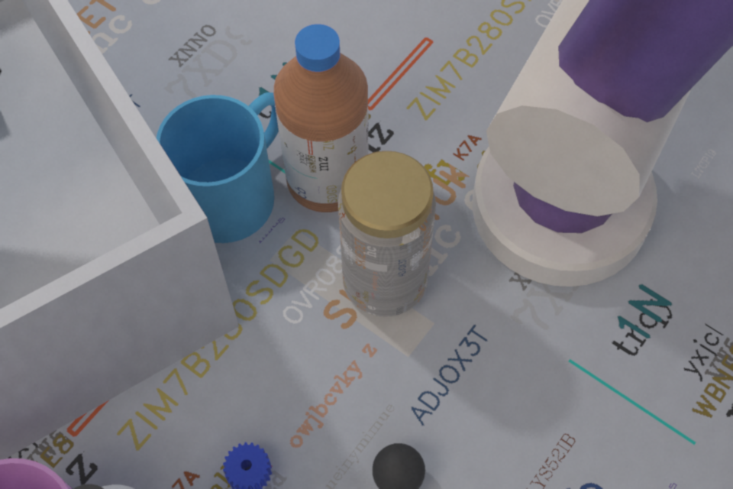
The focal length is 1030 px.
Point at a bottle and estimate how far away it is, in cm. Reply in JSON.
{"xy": [321, 118], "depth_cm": 71.2}
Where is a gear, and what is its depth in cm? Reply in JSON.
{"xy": [244, 461], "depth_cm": 71.4}
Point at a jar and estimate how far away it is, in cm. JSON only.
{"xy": [386, 232], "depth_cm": 66.1}
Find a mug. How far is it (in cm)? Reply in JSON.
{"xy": [220, 153], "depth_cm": 83.5}
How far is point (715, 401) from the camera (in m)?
0.749
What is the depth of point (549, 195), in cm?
70.4
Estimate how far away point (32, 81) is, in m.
0.880
